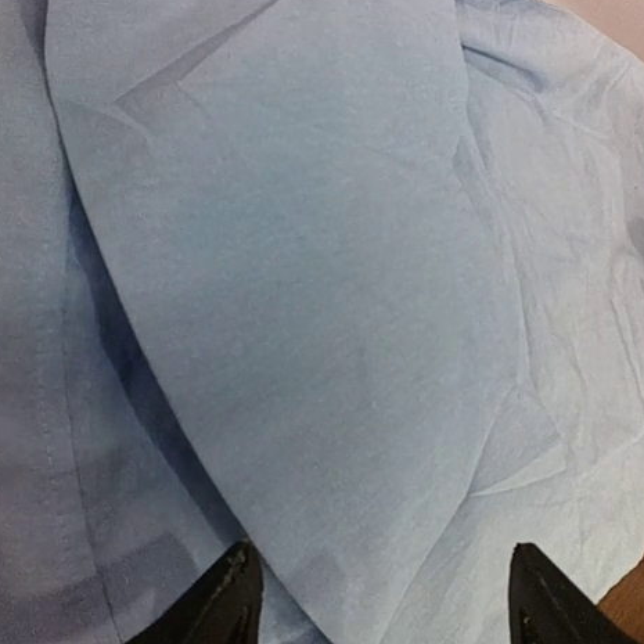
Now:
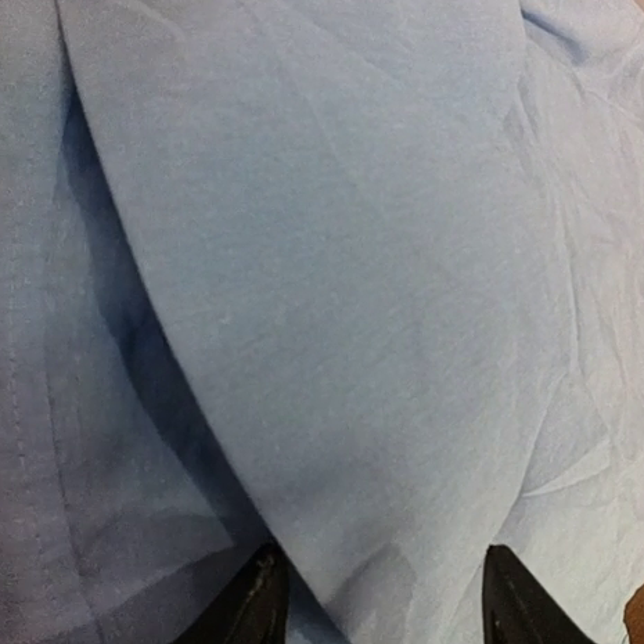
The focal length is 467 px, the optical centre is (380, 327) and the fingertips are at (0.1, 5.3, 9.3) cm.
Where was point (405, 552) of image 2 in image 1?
[350, 538]
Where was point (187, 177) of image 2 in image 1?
[161, 252]
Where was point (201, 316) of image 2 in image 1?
[176, 352]
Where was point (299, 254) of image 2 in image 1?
[253, 301]
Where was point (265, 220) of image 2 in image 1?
[224, 278]
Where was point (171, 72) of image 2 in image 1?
[144, 170]
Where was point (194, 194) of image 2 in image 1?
[167, 263]
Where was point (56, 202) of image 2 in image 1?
[68, 272]
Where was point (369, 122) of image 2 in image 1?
[316, 182]
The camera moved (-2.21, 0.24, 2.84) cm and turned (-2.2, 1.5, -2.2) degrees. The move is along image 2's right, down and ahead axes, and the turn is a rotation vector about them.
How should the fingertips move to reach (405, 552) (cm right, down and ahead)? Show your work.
In image 1: (350, 538)
Lens distortion: large, but it mostly cancels out here
Without the rotation = (350, 538) rotated by (2.2, -1.5, 2.2) degrees = (331, 516)
Shift in x = 331 - 405 = -74 px
Pixels from centre = 331 - 380 = -49 px
Depth = (focal length × move right - pixels from centre × move ahead) / shift = (467 × (-2.21) - (-49) × 2.84) / (-74) = (-1032.07 - (-139.16)) / (-74) = -892.91 / (-74) = 12.1 cm
Right of the camera ≈ 0.7 cm
Down from the camera ≈ 6.4 cm
Offset = (right, down, depth) - fingertips = (0.7, 6.4, 12.1) - (0.1, 5.3, 9.3) = (0.6, 1.1, 2.8) cm
Between the fingers? no
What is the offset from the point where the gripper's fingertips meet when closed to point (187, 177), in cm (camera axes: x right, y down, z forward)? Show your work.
In image 1: (161, 252)
Lens distortion: too large to triangulate
Depth by eye ≈ 9.4 cm
Right of the camera ≈ -4.3 cm
Down from the camera ≈ -3.3 cm
Offset = (right, down, depth) - fingertips = (-4.3, -3.3, 9.4) - (0.1, 5.3, 9.3) = (-4.4, -8.6, 0.1) cm
Between the fingers? no
